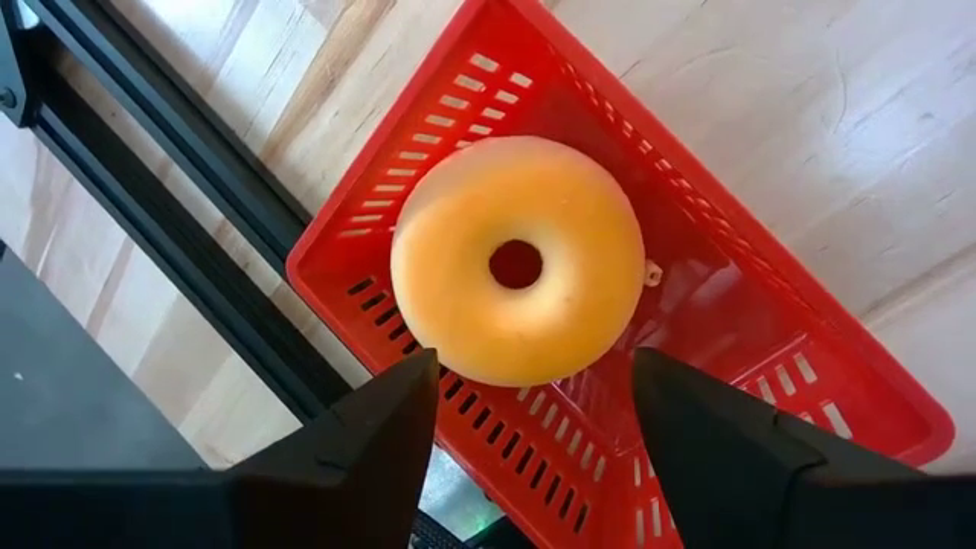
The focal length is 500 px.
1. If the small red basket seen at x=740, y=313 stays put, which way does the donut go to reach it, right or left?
Right
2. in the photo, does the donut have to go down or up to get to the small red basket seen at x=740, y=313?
Down
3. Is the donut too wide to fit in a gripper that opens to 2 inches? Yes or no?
Yes
